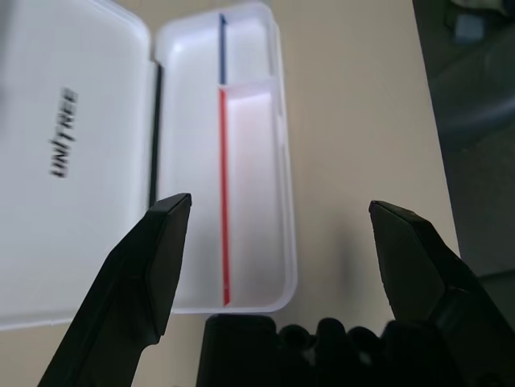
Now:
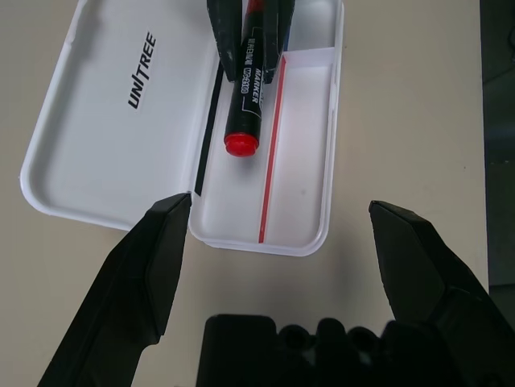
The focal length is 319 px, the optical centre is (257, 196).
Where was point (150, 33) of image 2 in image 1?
[68, 90]
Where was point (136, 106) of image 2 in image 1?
[62, 174]
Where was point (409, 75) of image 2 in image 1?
[356, 94]
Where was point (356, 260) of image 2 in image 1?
[332, 307]
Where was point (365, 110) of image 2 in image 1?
[317, 138]
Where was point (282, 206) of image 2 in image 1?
[244, 258]
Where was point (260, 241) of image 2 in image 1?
[226, 301]
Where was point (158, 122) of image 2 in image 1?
[91, 188]
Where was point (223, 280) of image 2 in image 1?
[192, 350]
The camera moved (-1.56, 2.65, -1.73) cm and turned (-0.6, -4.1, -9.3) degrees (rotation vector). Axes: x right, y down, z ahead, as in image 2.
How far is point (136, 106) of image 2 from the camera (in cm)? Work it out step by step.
In image 1: (62, 174)
Lens distortion: small
Without the rotation = (62, 174) rotated by (0.6, 4.1, 9.3) degrees = (98, 143)
Shift in x = 98 - 136 = -38 px
Pixels from centre = 98 - 257 = -159 px
Depth = (focal length · move right - pixels from centre · move ahead) / shift = (319 · (-1.56) - (-159) · (-1.73)) / (-38) = (-497.64 - 275.07) / (-38) = -772.71 / (-38) = 20.3 cm
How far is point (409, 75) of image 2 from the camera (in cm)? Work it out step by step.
In image 1: (356, 94)
Lens distortion: small
Without the rotation = (356, 94) rotated by (0.6, 4.1, 9.3) degrees = (398, 107)
Shift in y = 107 - 75 = 32 px
Pixels from centre = 107 - 196 = -89 px
Depth = (focal length · move down - pixels from centre · move ahead) / shift = (319 · 2.65 - (-89) · (-1.73)) / 32 = (845.35 - 153.97) / 32 = 691.38 / 32 = 21.6 cm
